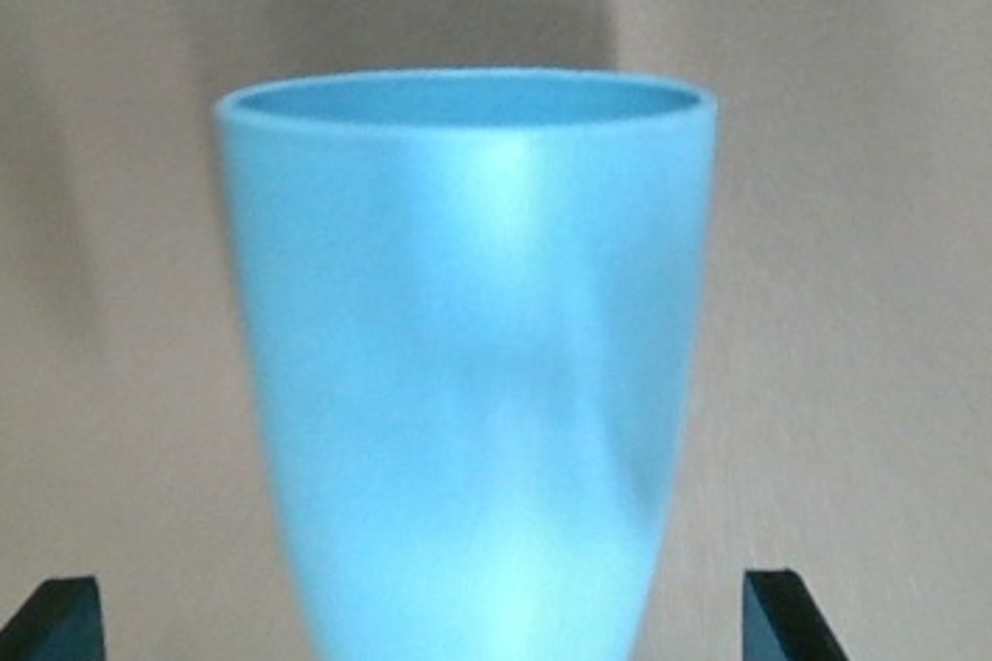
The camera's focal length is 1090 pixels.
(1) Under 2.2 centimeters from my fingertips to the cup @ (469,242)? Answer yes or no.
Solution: No.
